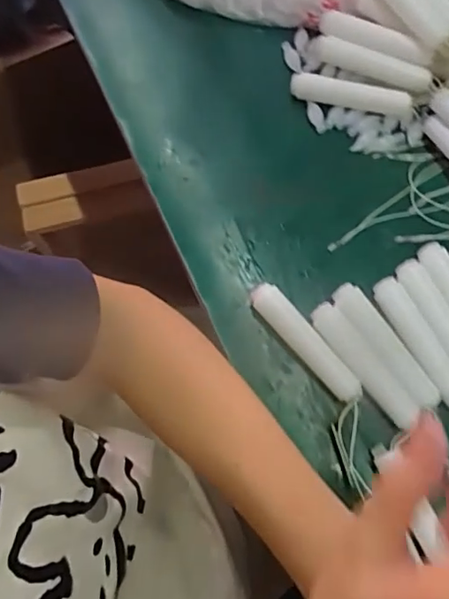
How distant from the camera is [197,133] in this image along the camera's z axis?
0.478 meters

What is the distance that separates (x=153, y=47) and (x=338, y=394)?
0.360 metres

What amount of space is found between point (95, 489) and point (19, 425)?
0.081 meters

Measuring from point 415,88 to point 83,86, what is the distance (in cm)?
81.2

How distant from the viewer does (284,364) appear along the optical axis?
1.134ft

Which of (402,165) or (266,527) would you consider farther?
(402,165)

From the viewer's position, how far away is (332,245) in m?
0.370

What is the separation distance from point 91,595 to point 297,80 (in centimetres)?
38.5

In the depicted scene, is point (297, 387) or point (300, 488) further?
point (297, 387)

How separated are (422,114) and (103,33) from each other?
0.992ft

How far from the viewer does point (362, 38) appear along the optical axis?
0.410 metres

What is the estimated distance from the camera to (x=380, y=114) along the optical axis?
404 mm

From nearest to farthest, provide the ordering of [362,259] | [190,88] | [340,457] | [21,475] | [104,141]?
[21,475], [340,457], [362,259], [190,88], [104,141]

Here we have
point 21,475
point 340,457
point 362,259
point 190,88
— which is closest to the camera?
point 21,475

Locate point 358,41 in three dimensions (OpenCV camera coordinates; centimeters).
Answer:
(10.6, -20.4, 41.1)

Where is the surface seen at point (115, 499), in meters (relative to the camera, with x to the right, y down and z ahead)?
(-0.073, 0.134, 0.365)

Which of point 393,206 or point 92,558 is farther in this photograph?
point 393,206

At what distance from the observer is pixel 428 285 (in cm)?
34.8

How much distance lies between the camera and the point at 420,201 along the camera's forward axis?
0.384 meters

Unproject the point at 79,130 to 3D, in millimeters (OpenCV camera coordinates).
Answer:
(-284, -332, 1032)

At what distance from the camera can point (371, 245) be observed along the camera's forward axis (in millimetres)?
375

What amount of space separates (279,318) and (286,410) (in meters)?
0.058

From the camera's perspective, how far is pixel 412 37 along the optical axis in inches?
15.58
